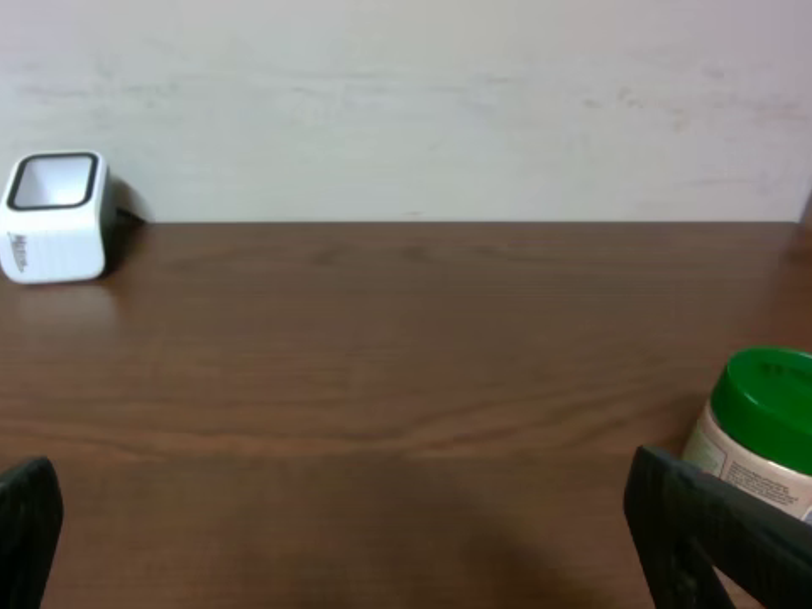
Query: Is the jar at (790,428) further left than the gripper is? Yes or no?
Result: no
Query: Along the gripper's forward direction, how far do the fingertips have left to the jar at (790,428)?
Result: Roughly 112 millimeters.
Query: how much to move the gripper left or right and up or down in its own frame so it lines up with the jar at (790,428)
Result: Right 186 millimeters / down 70 millimeters.
